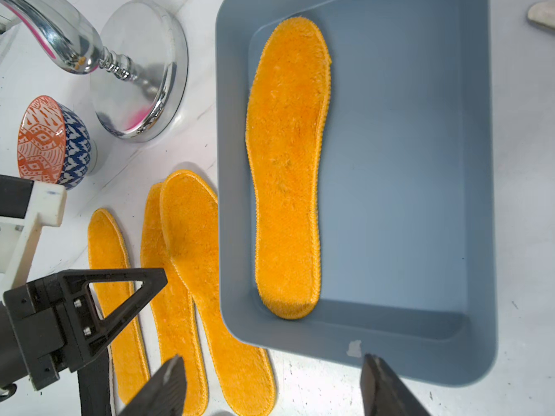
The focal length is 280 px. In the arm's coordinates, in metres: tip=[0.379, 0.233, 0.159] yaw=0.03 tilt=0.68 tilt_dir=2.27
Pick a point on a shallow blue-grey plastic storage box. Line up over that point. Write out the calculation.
Shallow blue-grey plastic storage box: pixel (406, 306)
Where the gripper would land: (356, 292)
Gap right in the picture ≈ 0.036 m
Gap up in the picture ≈ -0.006 m
Picture right, in the arm's axes = (cos(yaw), sin(yaw)) = (cos(0.03), sin(0.03)) = (1.000, 0.030)
Picture up, in the arm's axes = (-sin(yaw), cos(yaw)) = (-0.030, 1.000)
Move = gap right × picture right + gap up × picture up = 0.036 × (1.000, 0.030) + (-0.006) × (-0.030, 1.000) = (0.036, -0.005) m
New position = tip + move = (0.379, 0.233) + (0.036, -0.005) = (0.415, 0.228) m
Distance to move = √(0.036² + (-0.005)²) = 0.036 m
Lined up already (within 0.02 m)? 0.036 ≥ 0.02, so no
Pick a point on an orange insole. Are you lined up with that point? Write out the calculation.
Orange insole: pixel (289, 96)
Where the gripper would land: (356, 292)
Gap right in the picture ≈ -0.051 m
Gap up in the picture ≈ 0.150 m
Picture right, in the arm's axes = (cos(yaw), sin(yaw)) = (cos(0.03), sin(0.03)) = (1.000, 0.030)
Picture up, in the arm's axes = (-sin(yaw), cos(yaw)) = (-0.030, 1.000)
Move = gap right × picture right + gap up × picture up = -0.051 × (1.000, 0.030) + 0.150 × (-0.030, 1.000) = (-0.055, 0.148) m
New position = tip + move = (0.379, 0.233) + (-0.055, 0.148) = (0.324, 0.381) m
Distance to move = √((-0.055)² + 0.148²) = 0.158 m
Lined up (within 0.02 m)? 0.158 ≥ 0.02, so no
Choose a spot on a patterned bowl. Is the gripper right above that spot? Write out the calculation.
Patterned bowl: pixel (64, 134)
Where the gripper would land: (356, 292)
Gap right in the picture ≈ -0.317 m
Gap up in the picture ≈ 0.146 m
Picture right, in the arm's axes = (cos(yaw), sin(yaw)) = (cos(0.03), sin(0.03)) = (1.000, 0.030)
Picture up, in the arm's axes = (-sin(yaw), cos(yaw)) = (-0.030, 1.000)
Move = gap right × picture right + gap up × picture up = -0.317 × (1.000, 0.030) + 0.146 × (-0.030, 1.000) = (-0.321, 0.136) m
New position = tip + move = (0.379, 0.233) + (-0.321, 0.136) = (0.058, 0.369) m
Distance to move = √((-0.321)² + 0.136²) = 0.349 m
Lined up (within 0.02 m)? 0.349 ≥ 0.02, so no
